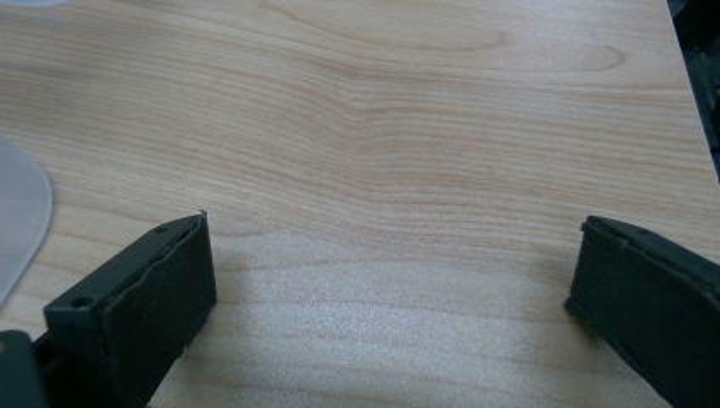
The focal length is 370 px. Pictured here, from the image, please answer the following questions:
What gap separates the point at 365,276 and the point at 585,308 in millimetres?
52

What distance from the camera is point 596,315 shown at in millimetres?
78

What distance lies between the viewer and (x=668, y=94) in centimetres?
12.7

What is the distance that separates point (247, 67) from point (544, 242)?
114mm

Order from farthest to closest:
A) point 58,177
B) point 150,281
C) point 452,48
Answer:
1. point 452,48
2. point 58,177
3. point 150,281

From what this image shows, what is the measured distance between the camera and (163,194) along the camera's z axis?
109 millimetres

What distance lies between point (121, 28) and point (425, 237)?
141 mm

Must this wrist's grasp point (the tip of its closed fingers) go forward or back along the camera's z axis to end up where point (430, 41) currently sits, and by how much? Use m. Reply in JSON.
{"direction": "forward", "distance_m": 0.027}

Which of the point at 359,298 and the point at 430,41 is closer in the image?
the point at 359,298

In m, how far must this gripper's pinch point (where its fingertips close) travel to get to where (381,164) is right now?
0.021

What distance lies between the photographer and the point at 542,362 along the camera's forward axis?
8.8 centimetres

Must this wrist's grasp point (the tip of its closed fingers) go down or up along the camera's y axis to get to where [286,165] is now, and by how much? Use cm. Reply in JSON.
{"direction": "up", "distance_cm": 2.0}

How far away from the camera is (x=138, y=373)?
60 millimetres

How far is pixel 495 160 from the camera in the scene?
0.376ft

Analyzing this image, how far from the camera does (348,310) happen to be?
0.094 meters

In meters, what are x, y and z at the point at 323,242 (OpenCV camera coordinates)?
(-0.010, 0.010, 0.102)

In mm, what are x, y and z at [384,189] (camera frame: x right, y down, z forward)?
(8, -5, 110)

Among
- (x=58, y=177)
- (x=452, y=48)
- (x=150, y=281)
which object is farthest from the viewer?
(x=452, y=48)

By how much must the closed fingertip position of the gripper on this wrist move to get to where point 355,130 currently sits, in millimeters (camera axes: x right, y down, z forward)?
(-10, -33, 8)

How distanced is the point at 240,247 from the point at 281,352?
3.0 cm

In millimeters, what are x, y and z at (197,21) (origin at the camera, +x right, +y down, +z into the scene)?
(-63, -72, 144)

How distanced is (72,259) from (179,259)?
53mm

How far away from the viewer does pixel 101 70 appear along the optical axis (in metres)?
0.132

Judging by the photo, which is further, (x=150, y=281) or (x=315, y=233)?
(x=315, y=233)

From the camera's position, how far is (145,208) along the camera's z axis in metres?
0.107

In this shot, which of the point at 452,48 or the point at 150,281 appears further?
the point at 452,48

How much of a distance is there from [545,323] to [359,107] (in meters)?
0.084
